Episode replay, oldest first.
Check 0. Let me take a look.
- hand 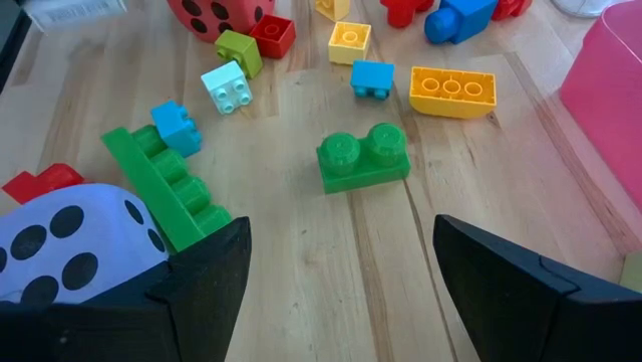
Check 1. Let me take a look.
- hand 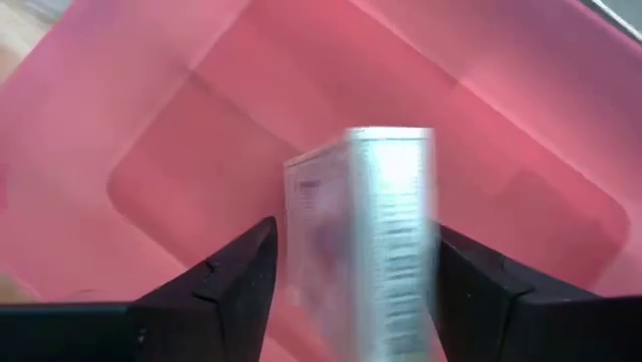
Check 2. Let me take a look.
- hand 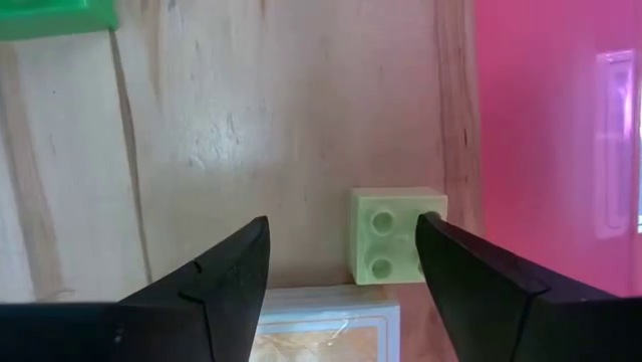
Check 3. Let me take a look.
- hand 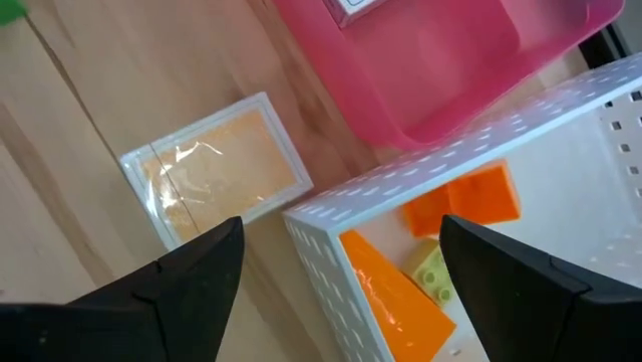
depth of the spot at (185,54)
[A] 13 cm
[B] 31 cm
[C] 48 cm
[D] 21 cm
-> D
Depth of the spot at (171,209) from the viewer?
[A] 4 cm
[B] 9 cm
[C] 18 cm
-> C
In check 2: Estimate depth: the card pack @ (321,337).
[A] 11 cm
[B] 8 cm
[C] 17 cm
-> A
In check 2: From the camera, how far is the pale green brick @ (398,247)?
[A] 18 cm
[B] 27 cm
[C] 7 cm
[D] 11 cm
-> D
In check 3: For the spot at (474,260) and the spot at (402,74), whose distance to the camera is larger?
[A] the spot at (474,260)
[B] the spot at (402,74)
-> B
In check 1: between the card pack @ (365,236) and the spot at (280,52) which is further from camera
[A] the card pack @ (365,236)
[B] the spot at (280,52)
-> B
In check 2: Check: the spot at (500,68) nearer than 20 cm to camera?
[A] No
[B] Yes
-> B
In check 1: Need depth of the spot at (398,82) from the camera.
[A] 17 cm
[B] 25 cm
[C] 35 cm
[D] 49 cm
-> A
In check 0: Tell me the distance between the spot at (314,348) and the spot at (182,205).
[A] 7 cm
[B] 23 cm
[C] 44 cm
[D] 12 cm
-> D
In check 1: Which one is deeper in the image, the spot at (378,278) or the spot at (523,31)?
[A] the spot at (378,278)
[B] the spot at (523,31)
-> B
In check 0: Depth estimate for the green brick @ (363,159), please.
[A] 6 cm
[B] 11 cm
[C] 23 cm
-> C
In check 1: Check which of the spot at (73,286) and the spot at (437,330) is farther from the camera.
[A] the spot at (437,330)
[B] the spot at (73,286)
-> B
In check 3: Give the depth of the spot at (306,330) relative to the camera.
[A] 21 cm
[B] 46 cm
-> A
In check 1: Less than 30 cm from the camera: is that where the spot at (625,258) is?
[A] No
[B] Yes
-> B
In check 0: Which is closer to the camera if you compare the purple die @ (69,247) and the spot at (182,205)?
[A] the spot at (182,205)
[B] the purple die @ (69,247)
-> B
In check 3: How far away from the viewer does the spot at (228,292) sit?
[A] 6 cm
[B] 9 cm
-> B
